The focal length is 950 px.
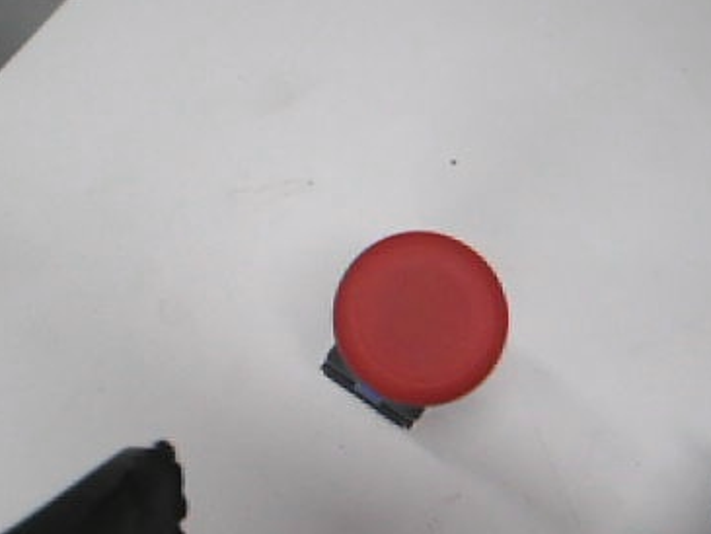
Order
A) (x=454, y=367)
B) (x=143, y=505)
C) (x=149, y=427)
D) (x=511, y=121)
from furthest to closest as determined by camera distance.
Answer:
(x=511, y=121)
(x=149, y=427)
(x=454, y=367)
(x=143, y=505)

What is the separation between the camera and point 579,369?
276mm

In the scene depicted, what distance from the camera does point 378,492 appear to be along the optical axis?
26.8 cm

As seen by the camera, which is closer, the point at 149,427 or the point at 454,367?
the point at 454,367

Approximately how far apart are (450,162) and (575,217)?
0.041 meters

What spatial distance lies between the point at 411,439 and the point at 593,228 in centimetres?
8.4

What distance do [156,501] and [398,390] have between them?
9.1 centimetres

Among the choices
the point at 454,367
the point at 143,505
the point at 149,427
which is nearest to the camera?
the point at 143,505

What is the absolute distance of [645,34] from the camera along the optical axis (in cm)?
29.9

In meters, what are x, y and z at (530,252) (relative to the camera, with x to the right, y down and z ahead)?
(0.053, -0.004, 0.284)

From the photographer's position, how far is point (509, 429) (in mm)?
272

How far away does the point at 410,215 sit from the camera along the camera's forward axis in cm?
28.5

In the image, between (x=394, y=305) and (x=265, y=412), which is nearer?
(x=394, y=305)

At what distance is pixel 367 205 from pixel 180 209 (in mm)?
54

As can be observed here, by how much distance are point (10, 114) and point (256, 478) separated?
12.6cm

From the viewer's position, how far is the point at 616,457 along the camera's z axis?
10.67 inches

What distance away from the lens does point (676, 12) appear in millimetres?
301

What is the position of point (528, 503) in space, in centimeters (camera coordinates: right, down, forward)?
(4.9, 6.8, 26.8)

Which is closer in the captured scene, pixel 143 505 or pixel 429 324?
pixel 143 505

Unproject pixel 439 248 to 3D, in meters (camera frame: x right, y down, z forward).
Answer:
(0.018, -0.004, 0.207)

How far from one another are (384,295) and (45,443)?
0.118 metres

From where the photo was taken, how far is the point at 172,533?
122mm

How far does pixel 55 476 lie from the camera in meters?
0.267
